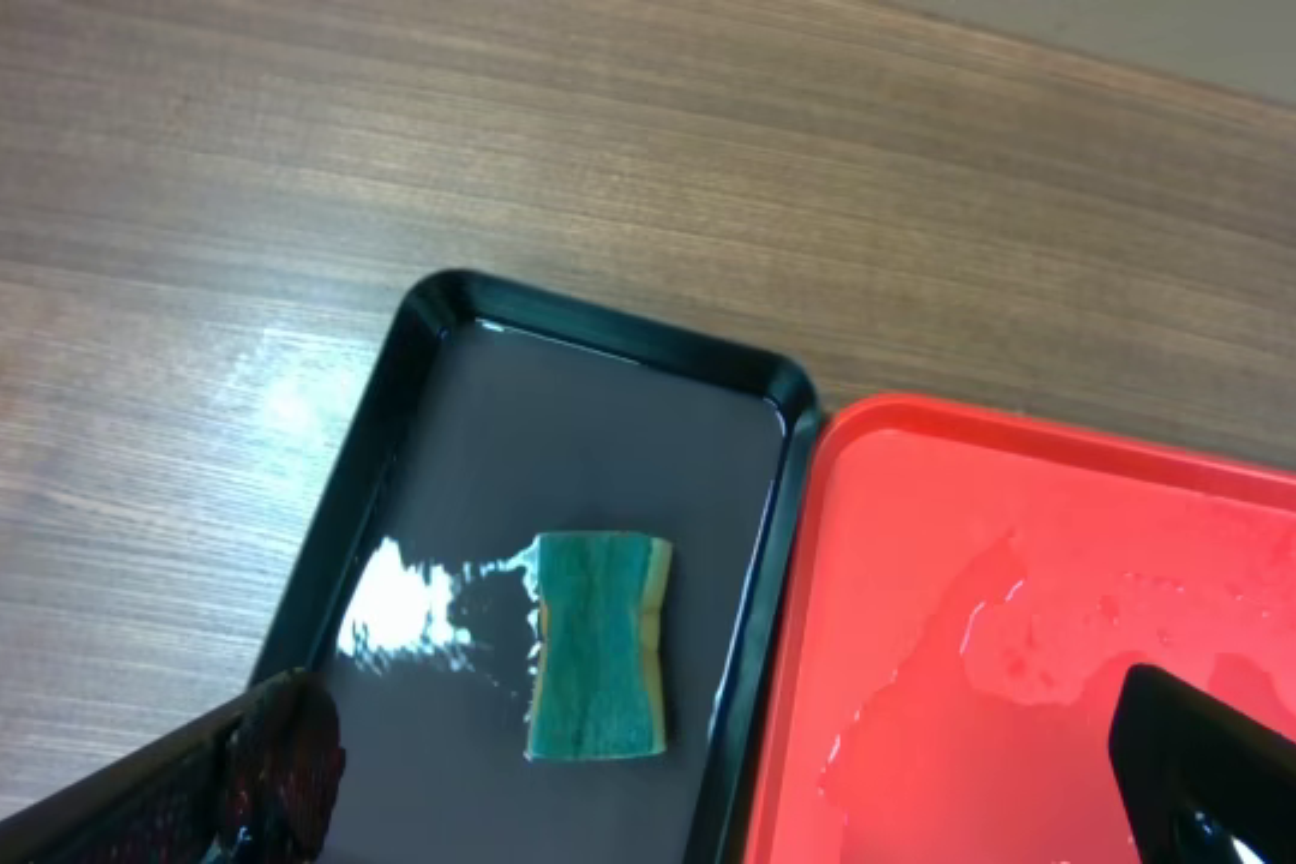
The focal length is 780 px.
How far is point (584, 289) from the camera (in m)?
0.391
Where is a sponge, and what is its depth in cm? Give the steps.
Position in the image: (598, 709)
Edge pixels: (594, 759), (603, 533)
Span in the image = √((603 − 594)² + (759 − 533)²) = 226 px
Real span ≈ 8.9 cm
Distance from the camera = focal length × real span ÷ span in the image = 780 × 8.9 ÷ 226 = 30.7 cm
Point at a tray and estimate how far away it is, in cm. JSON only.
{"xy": [562, 416], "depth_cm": 36.9}
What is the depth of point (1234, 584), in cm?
37.8
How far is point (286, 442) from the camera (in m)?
0.354
